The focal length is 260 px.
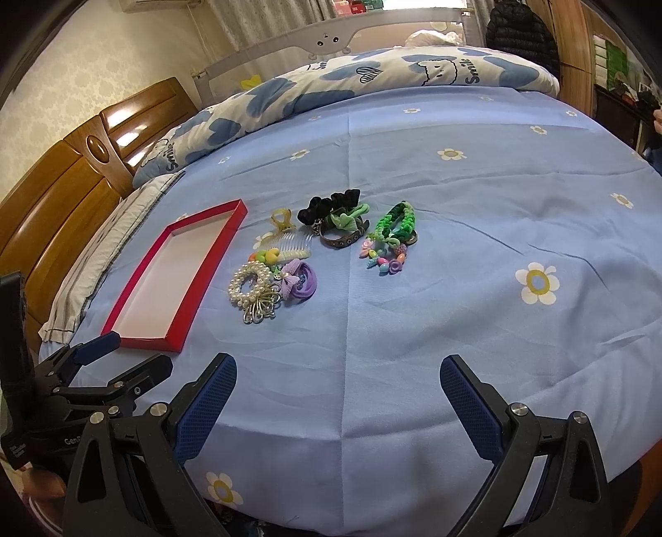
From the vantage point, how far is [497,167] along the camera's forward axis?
0.319 meters

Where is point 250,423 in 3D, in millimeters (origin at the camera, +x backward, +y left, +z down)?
(-177, 71, 114)

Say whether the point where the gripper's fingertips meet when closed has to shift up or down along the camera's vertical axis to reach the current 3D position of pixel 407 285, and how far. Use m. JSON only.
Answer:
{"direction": "up", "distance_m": 0.035}

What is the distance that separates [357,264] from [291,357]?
11.8cm

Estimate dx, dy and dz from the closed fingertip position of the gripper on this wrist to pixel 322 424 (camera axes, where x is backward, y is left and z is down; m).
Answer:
(-0.034, 0.011, 0.065)

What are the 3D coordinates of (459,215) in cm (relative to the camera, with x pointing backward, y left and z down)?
(-27.3, -14.7, -8.2)

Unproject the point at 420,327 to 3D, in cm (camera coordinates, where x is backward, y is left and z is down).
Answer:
(-19.5, -6.7, 3.5)

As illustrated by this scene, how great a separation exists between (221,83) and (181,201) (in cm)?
142.5

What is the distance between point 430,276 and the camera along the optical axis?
0.228 metres

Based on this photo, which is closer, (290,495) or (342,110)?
(290,495)

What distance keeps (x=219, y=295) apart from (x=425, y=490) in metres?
0.298

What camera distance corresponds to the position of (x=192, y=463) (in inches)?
6.38

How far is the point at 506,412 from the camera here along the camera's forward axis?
64mm

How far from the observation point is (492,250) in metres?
0.224

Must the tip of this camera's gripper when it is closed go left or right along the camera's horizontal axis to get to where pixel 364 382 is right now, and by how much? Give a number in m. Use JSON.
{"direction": "right", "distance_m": 0.020}

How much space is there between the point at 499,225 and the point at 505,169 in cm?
15.7

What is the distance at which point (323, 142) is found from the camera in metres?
0.542

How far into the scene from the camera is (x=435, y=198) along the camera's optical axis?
0.308 m

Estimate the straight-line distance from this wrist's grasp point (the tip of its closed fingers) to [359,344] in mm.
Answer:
75

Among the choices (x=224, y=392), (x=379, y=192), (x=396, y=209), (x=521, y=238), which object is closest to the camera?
(x=224, y=392)

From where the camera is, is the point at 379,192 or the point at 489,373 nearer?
the point at 489,373

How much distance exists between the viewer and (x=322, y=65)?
0.799 meters

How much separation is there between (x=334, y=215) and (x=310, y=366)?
188 mm

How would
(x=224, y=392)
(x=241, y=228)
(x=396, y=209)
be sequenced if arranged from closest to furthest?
(x=224, y=392)
(x=396, y=209)
(x=241, y=228)

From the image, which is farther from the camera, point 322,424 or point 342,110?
point 342,110

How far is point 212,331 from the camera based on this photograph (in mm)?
260

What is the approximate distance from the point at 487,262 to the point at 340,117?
2.204ft
